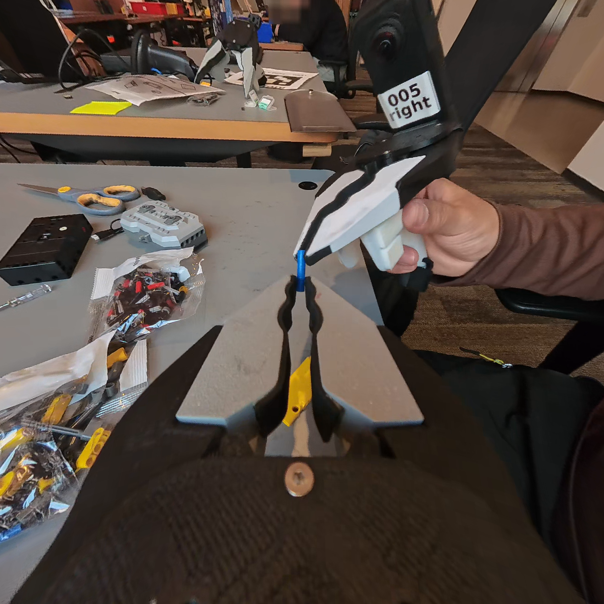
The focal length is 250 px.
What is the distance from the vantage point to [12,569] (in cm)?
14.0

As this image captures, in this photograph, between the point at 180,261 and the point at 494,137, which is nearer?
the point at 180,261

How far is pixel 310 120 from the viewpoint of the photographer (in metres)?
0.444

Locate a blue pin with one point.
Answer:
(300, 271)

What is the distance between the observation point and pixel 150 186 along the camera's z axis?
17.54 inches

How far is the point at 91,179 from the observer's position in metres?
0.458

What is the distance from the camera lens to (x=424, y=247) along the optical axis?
0.236 metres

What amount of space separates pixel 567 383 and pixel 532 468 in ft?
0.387

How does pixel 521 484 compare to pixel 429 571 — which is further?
pixel 521 484

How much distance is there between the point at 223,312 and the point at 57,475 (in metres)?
0.162

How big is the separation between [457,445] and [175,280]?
295 mm

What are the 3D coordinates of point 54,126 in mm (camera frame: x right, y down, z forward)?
(-440, -312, 451)

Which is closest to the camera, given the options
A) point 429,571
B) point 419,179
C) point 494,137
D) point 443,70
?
point 429,571

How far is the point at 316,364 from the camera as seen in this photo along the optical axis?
0.080 metres

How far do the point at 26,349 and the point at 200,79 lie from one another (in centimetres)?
67.4

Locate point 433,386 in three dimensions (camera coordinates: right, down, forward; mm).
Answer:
(38, 24, 73)

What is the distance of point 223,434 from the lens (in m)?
0.062

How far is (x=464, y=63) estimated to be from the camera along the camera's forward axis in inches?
32.96
